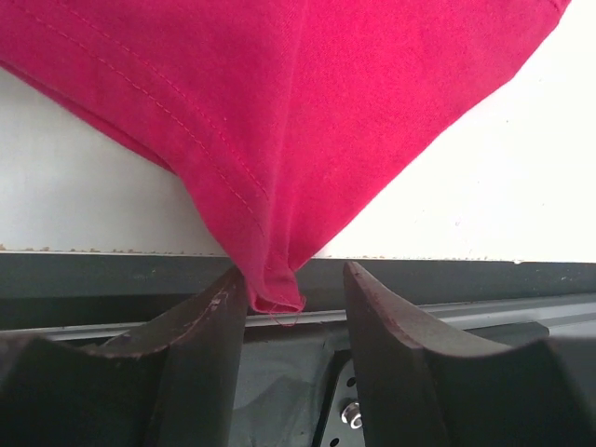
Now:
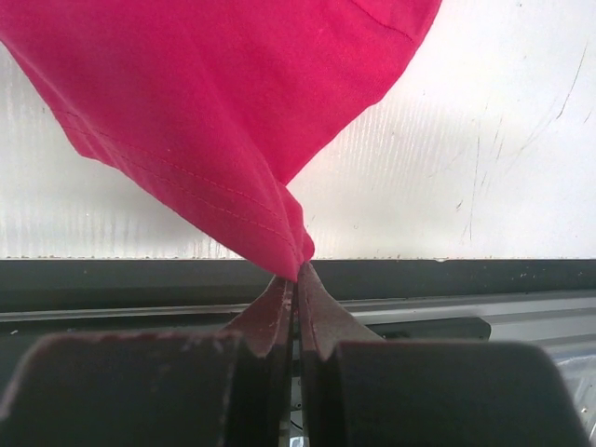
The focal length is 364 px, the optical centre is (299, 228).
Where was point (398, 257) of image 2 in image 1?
[484, 258]
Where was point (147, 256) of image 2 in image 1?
hidden
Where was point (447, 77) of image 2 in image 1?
[565, 61]
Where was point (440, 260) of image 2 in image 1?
[517, 262]
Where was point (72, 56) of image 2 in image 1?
out of view
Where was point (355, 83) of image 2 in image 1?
[494, 55]
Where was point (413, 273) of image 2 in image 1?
[491, 275]
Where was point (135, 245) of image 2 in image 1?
hidden
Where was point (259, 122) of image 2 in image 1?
[396, 90]
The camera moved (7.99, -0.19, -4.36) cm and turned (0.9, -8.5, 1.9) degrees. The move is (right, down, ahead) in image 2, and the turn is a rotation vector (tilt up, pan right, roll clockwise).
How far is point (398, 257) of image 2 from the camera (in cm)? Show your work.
Same point in image 1: (484, 258)
Lens distortion: small
Without the rotation = (484, 258) rotated by (-0.9, 8.5, -1.9) degrees = (560, 259)
Parallax in x = 560 − 398 = 162 px
Pixels from centre = 560 − 299 = 261 px
Depth = (focal length × move right − pixels from centre × move ahead) ÷ parallax = (364 × 7.99 − 261 × (-4.36)) ÷ 162 = (2908.36 − (-1137.96)) ÷ 162 = 4046.32 ÷ 162 = 25.0 cm
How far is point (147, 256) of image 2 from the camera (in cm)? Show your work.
Same point in image 1: hidden, so can't triangulate
Estimated depth ≈ 19.3 cm
